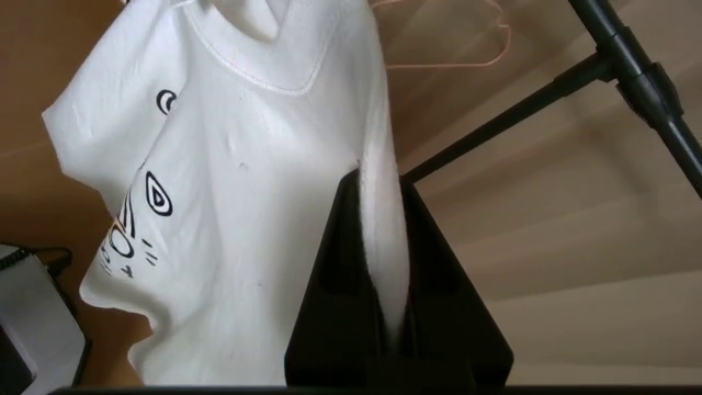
Question: Looking at this photo, what's the depth of the surface at (53,19)? Use mm.
Answer: 1118

Question: How far is the surface at (550,255) from where the picture was taken? Use mm.
Answer: 677

Question: Work out how far the surface at (36,288) is from the camera's viewpoint. Use mm.
Answer: 719

